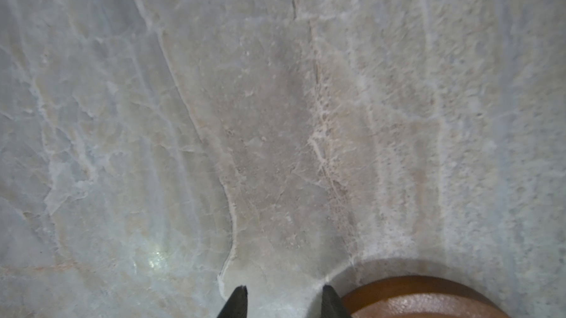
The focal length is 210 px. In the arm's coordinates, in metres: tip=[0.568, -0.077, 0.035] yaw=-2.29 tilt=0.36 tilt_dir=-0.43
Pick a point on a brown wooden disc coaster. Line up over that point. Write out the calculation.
Brown wooden disc coaster: at (413, 314)
Going straight down, the gripper lands at: (284, 282)
Gap right in the picture ≈ 0.057 m
Gap up in the picture ≈ -0.006 m
Picture right, in the arm's axes = (cos(yaw), sin(yaw)) = (cos(-2.29), sin(-2.29)) = (-0.659, -0.752)
Picture up, in the arm's axes = (-sin(yaw), cos(yaw)) = (0.752, -0.659)
Move = gap right * picture right + gap up * picture up = 0.057 * (-0.659, -0.752) + (-0.006) * (0.752, -0.659) = (-0.042, -0.039) m
Target = tip + move = (0.568, -0.077) + (-0.042, -0.039) = (0.526, -0.116) m
Length of the move = sqrt((-0.042)^2 + (-0.039)^2) = 0.057 m
Lined up already (within 0.02 m)? 0.057 >= 0.02, so no
